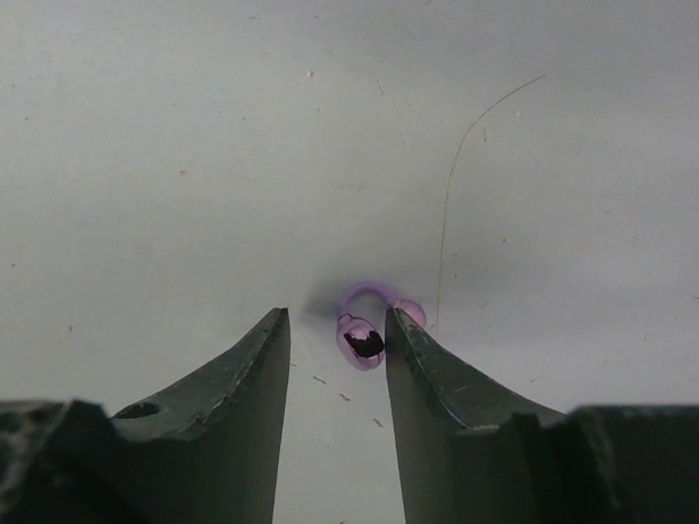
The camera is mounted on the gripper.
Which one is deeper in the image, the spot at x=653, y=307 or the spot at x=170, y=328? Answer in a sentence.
Measured from the camera, the farther of the spot at x=170, y=328 and the spot at x=653, y=307 is the spot at x=653, y=307.
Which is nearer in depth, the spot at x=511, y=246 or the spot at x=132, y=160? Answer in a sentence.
Of the spot at x=511, y=246 and the spot at x=132, y=160, the lower depth value goes to the spot at x=132, y=160.
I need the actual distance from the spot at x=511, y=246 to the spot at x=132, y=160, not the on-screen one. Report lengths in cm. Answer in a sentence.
As the crow flies, the spot at x=511, y=246 to the spot at x=132, y=160 is 12.6 centimetres.
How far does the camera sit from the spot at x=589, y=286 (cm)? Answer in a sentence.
The camera is separated from the spot at x=589, y=286 by 17.9 centimetres.
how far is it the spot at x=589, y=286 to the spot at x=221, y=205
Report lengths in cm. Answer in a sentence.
The spot at x=221, y=205 lies at a distance from the spot at x=589, y=286 of about 13.3 centimetres.
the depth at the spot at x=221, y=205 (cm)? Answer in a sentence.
The camera sees the spot at x=221, y=205 at a depth of 14.9 centimetres.
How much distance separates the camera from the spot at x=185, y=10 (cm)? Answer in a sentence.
The camera is separated from the spot at x=185, y=10 by 13.9 centimetres.
